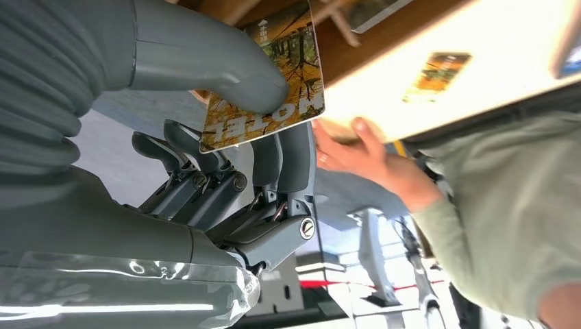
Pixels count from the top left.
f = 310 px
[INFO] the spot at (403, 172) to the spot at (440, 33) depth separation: 22.5 cm
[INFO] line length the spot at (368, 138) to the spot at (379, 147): 3.8 cm
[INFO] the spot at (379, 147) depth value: 48.6 cm
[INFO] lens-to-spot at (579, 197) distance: 50.2 cm
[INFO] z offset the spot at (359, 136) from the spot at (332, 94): 9.6 cm
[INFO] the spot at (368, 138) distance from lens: 46.1 cm
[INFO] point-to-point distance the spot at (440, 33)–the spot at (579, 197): 41.5 cm
